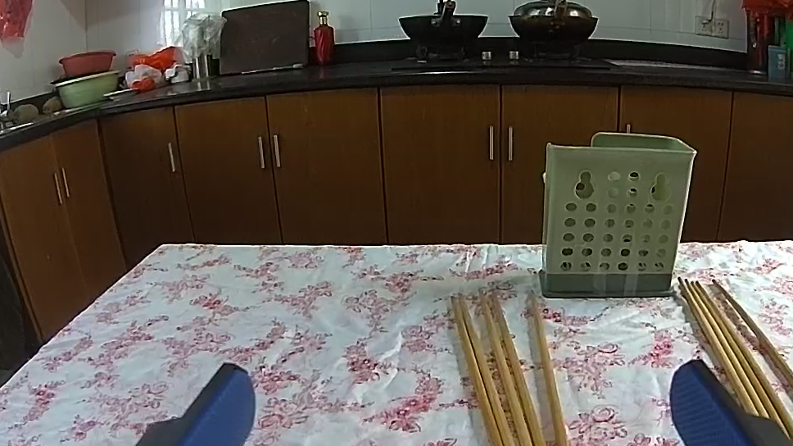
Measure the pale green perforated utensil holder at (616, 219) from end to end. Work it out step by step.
True size: about 15.6 cm
Endpoints: (615, 297), (620, 132)
Size in the image = sqrt((620 - 615)^2 + (297 - 132)^2) = 165 px
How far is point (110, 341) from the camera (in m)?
0.37
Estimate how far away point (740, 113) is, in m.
1.49
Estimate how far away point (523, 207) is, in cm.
162.7
